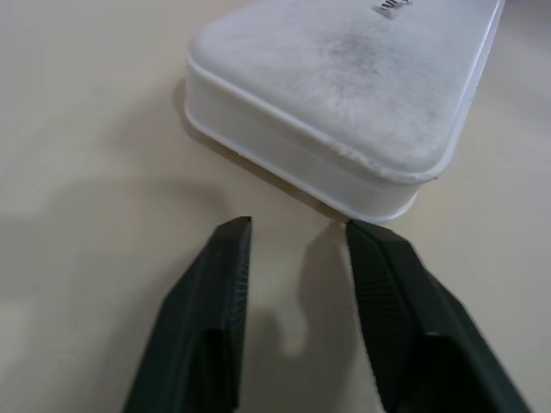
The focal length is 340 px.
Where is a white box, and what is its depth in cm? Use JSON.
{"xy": [345, 96], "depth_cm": 9.5}
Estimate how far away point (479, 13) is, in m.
0.143
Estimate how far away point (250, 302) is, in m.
0.095
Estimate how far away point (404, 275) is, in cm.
6.9
